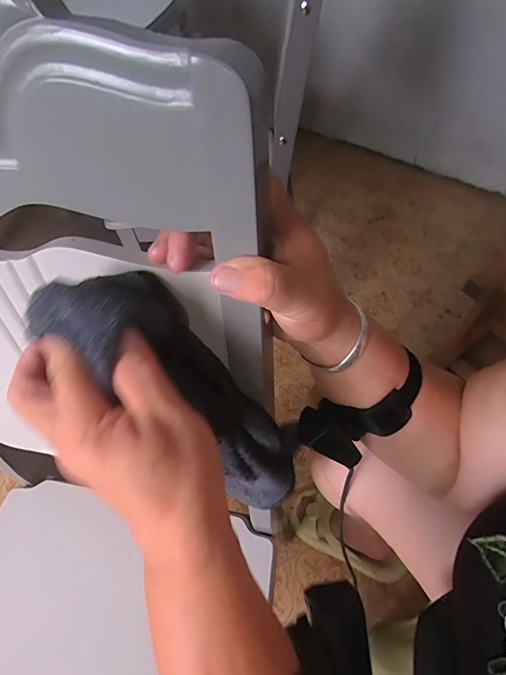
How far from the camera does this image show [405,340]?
3.652 ft

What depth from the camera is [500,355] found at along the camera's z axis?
1050mm

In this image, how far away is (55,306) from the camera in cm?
20.2

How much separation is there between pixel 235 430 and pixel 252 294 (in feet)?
0.442

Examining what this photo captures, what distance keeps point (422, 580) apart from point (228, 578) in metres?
0.385

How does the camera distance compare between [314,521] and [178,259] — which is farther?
[314,521]

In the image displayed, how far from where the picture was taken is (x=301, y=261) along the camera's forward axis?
0.236 metres

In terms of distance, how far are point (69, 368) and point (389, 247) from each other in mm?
1182

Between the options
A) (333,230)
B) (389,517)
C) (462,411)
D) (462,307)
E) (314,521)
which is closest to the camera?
(462,411)

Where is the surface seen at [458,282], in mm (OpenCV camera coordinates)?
(589, -158, 1132)

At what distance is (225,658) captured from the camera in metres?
0.184

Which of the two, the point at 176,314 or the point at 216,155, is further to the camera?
the point at 176,314

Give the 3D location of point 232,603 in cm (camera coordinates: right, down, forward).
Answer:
(-1.0, 13.1, 19.5)

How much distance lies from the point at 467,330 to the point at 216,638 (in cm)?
103.9

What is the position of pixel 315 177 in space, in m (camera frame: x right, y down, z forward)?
(0.206, -0.532, 1.314)

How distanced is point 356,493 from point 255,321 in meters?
0.290

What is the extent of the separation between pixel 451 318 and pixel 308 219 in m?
0.570

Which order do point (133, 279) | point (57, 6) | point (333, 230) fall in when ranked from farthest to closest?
point (333, 230), point (133, 279), point (57, 6)

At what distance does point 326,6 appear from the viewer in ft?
4.111

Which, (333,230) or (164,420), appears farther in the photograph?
(333,230)

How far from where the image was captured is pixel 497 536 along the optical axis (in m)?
0.250

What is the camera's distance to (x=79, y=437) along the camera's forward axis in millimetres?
189

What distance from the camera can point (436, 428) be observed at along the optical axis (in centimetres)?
33.4
